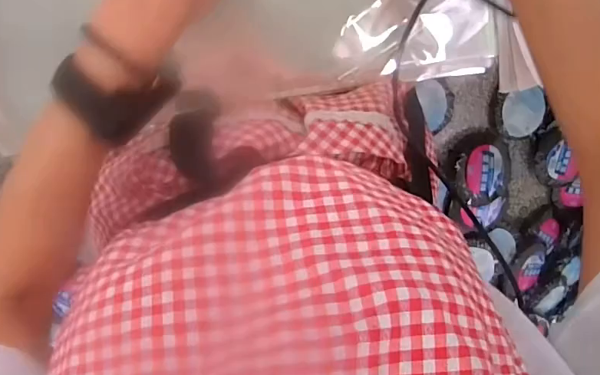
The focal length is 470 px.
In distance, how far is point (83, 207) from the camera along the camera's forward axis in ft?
0.846

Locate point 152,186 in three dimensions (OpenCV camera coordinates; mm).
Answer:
(-102, -1, 316)

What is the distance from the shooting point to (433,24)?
36.1 centimetres

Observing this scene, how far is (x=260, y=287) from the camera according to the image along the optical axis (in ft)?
0.626

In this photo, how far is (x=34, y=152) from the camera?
9.41 inches

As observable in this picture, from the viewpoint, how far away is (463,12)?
35.8 centimetres

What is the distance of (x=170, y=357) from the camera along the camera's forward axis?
0.170m

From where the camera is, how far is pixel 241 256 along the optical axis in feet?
0.659

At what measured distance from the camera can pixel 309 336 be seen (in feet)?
0.555

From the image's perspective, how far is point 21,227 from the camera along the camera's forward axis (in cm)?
23.8

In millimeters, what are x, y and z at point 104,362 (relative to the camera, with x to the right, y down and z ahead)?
(-78, 73, 173)
